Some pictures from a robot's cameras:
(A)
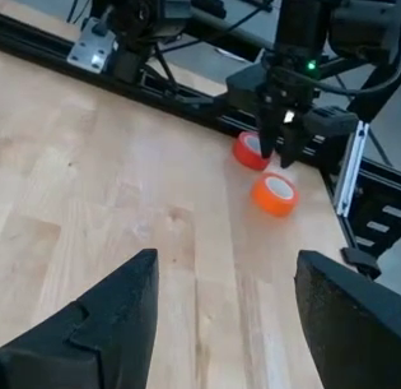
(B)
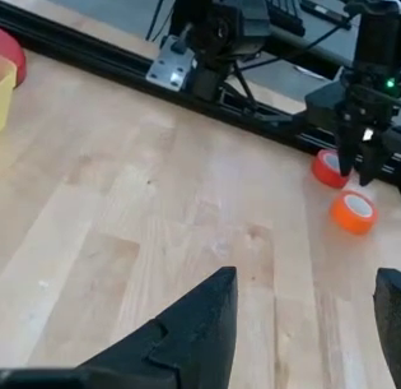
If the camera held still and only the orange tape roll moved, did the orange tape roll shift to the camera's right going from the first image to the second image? yes
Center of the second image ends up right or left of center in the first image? left
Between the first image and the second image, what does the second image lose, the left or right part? right
